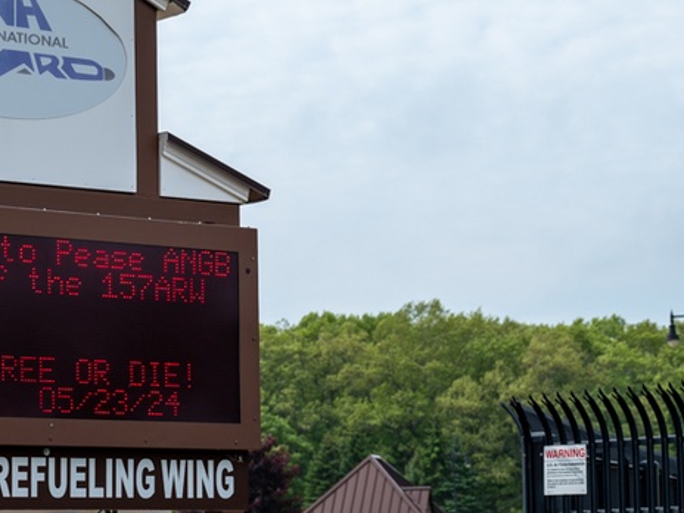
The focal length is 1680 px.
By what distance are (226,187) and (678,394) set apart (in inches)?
213

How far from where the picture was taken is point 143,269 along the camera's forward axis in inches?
403

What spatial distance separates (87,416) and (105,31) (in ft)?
8.93

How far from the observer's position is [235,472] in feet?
35.6

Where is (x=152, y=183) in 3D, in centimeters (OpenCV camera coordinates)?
(-125, -48, 1108)

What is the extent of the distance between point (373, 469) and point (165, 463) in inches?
1652

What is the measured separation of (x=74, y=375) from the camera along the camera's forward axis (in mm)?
9873

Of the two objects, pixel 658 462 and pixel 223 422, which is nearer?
pixel 223 422

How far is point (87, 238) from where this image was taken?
10072 millimetres

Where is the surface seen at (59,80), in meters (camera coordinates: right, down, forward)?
(-1.83, -1.14, 10.85)

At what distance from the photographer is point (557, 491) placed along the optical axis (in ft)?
50.4

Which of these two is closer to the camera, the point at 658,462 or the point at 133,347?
the point at 133,347

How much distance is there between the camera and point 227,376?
10504 millimetres

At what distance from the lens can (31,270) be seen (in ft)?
32.2

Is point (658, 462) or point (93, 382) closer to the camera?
point (93, 382)

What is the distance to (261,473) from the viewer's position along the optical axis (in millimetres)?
62451

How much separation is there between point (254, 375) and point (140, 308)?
3.15 ft

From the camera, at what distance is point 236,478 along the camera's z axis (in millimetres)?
10870

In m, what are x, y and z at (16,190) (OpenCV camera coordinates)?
(-2.02, -0.41, 10.43)

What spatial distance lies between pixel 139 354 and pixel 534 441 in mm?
6684

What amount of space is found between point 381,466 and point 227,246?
42129mm
